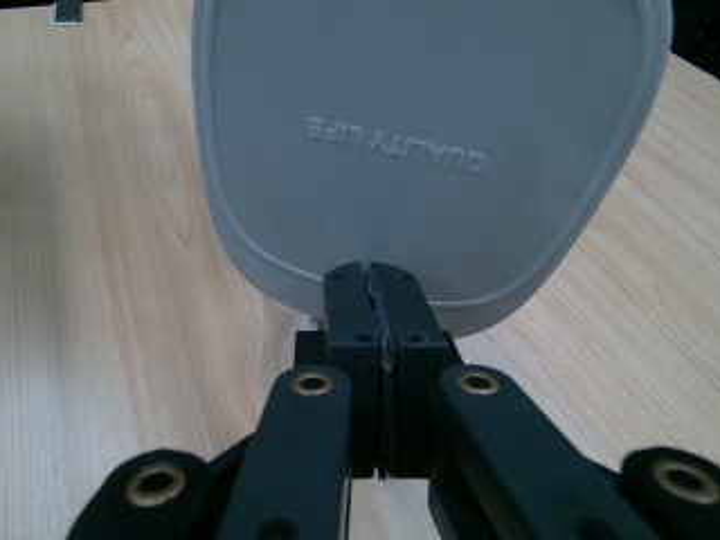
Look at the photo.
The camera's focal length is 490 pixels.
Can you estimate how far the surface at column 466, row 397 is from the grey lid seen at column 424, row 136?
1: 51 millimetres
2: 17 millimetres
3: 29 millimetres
1
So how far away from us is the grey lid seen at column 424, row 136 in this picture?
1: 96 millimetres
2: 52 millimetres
1
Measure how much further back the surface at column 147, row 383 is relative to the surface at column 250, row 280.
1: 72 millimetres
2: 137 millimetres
1
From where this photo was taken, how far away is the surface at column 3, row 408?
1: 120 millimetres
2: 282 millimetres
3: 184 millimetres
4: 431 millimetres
3
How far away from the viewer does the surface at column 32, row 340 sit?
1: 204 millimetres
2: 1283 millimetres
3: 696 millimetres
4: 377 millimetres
1
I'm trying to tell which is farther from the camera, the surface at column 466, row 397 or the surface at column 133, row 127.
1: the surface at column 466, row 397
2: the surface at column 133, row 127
2
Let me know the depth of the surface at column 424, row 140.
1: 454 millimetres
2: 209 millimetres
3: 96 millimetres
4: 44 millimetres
3
